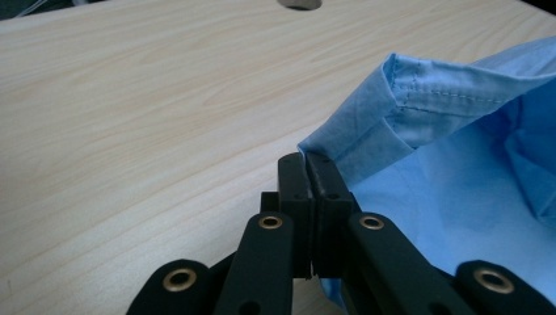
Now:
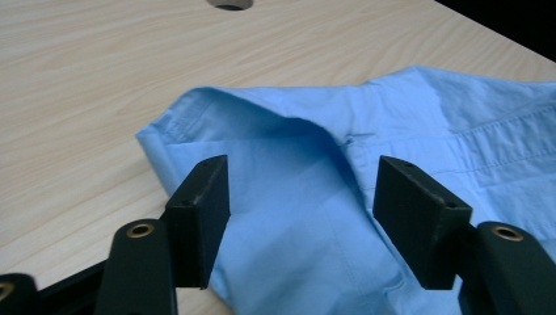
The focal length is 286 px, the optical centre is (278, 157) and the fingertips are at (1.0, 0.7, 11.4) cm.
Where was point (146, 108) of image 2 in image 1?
[229, 99]
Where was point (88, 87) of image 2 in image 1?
[178, 79]
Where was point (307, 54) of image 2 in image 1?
[378, 53]
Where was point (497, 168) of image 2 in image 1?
out of view
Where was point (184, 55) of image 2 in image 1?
[260, 52]
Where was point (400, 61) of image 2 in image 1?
[476, 59]
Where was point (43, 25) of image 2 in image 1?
[139, 25]
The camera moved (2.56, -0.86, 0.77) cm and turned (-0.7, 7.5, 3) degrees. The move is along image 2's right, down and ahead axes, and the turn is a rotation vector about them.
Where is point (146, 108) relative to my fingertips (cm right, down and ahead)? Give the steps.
In image 1: (229, 99)
Lens distortion: small
Corrected for the turn = (229, 99) rotated by (0.7, -7.5, -3) degrees = (186, 97)
Shift in x = 186 - 146 = 40 px
Pixels from centre = 186 - 278 = -92 px
Depth = (focal length × move right - pixels from centre × move ahead) / shift = (286 × 2.56 - (-92) × 0.77) / 40 = (732.16 - (-70.84)) / 40 = 803 / 40 = 20.1 cm
Right of the camera = (x - centre x) × depth / focal length = (146 - 278) × 20.1 / 286 = -9.3 cm
Down from the camera = (y - centre y) × depth / focal length = (108 - 157) × 20.1 / 286 = -3.4 cm
From the fingertips = (right, down, depth) - fingertips = (-9.3, -3.4, 20.1) - (1.0, 0.7, 11.4) = (-10.3, -4.1, 8.7) cm
Would the fingertips close on that exact spot? no
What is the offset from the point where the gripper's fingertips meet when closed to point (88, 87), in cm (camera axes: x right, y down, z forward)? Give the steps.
In image 1: (178, 79)
Lens distortion: small
Corrected for the turn = (178, 79) rotated by (0.7, -7.5, -3) degrees = (129, 77)
Shift in x = 129 - 88 = 41 px
Pixels from centre = 129 - 278 = -149 px
Depth = (focal length × move right - pixels from centre × move ahead) / shift = (286 × 2.56 - (-149) × 0.77) / 41 = (732.16 - (-114.73)) / 41 = 846.89 / 41 = 20.7 cm
Right of the camera ≈ -13.9 cm
Down from the camera ≈ -5.2 cm
From the fingertips = (right, down, depth) - fingertips = (-13.9, -5.2, 20.7) - (1.0, 0.7, 11.4) = (-14.9, -5.9, 9.3) cm
Would the fingertips close on that exact spot? no
